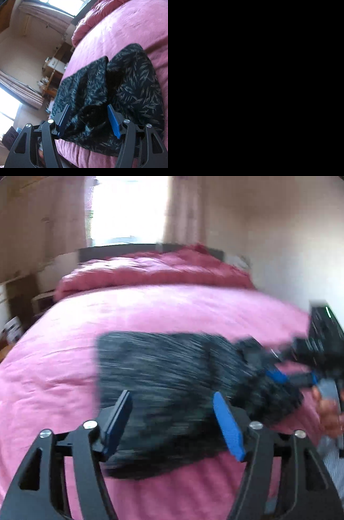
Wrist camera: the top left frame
For this image, determine the depth of the surface at (38,49). About 1.99 m
how far is it the surface at (38,49) to the surface at (95,129) About 2.60 m
Which one is less deep in the scene, the surface at (27,53) or the surface at (125,64)? The surface at (125,64)
Give me the direct distance from the surface at (27,53) to the surface at (56,88). About 1.45 m
